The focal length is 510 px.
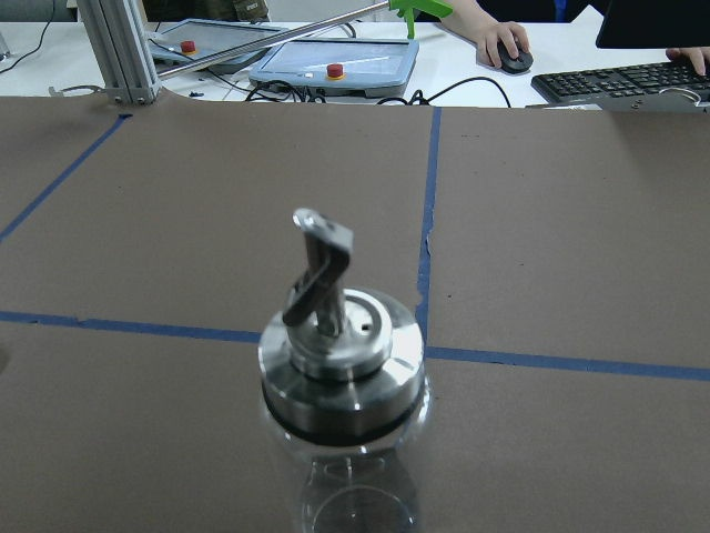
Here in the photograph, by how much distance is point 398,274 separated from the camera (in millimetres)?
424

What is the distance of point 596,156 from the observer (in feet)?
1.819

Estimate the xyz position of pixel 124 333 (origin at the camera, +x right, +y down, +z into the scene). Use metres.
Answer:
(-0.174, 0.052, 0.385)

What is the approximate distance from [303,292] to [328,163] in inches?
17.22

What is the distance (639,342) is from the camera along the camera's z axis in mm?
362

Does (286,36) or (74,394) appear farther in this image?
(286,36)

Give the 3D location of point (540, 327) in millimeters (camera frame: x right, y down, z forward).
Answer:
(135, 46, 376)

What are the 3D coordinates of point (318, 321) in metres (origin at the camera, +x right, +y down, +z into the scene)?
(-0.011, 0.016, 0.148)

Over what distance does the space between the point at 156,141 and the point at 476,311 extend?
43.8cm

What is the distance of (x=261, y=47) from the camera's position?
1033mm

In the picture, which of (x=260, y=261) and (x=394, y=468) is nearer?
(x=394, y=468)

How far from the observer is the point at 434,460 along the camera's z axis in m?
0.302

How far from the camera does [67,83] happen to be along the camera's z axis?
1035 mm

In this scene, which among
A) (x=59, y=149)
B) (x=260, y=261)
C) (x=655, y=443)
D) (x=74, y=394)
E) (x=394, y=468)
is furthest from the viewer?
(x=59, y=149)

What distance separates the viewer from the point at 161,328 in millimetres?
388

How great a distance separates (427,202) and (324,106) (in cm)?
25.2

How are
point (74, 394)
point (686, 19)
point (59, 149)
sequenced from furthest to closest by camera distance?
point (686, 19)
point (59, 149)
point (74, 394)

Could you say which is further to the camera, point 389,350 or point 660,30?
point 660,30

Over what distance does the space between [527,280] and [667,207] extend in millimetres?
181

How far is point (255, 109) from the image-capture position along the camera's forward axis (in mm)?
670

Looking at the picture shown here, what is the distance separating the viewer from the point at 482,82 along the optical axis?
3.143ft

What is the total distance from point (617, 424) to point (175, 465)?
0.269m

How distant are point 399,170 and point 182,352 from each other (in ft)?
0.966
